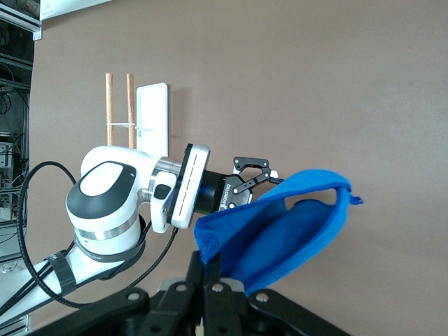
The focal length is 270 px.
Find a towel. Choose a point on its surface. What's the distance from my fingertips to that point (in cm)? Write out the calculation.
Where the fingertips would meet: at (207, 267), depth ≈ 16.4 cm
Towel: at (263, 238), depth ≈ 19.4 cm
Ahead = object depth − fingertip depth = 19.4 − 16.4 = 3.0 cm
Right of the fingertips ≈ 3.8 cm
Down from the fingertips ≈ -1.0 cm
Distance = √(ahead² + right² + down²) = √(3.0² + 3.8² + (-1.0)²) = 4.9 cm
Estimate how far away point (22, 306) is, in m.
0.40
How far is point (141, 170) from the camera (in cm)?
38.6
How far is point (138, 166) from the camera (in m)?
0.39
